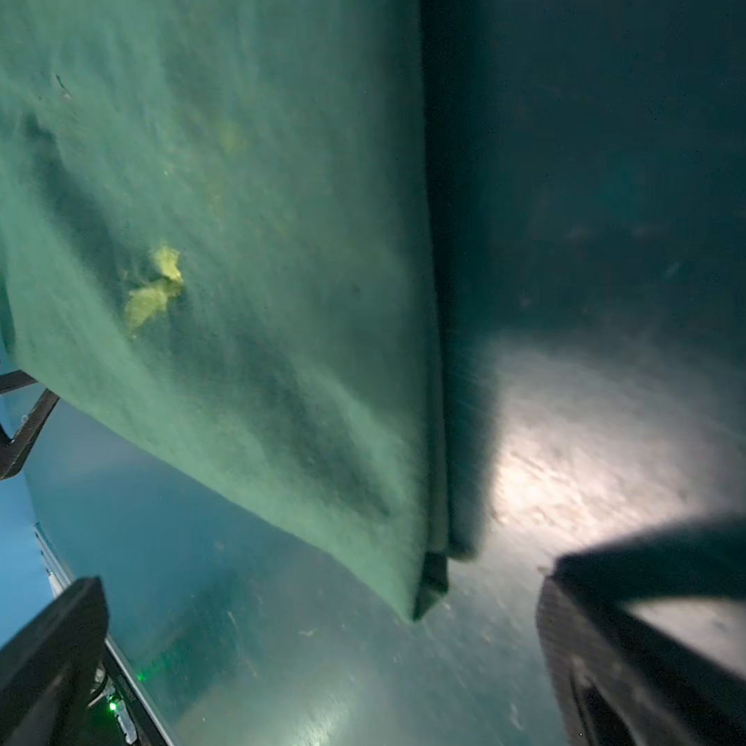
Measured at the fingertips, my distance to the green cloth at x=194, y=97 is 107 mm.
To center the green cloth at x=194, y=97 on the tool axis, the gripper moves 26 mm to the left and 86 mm up.
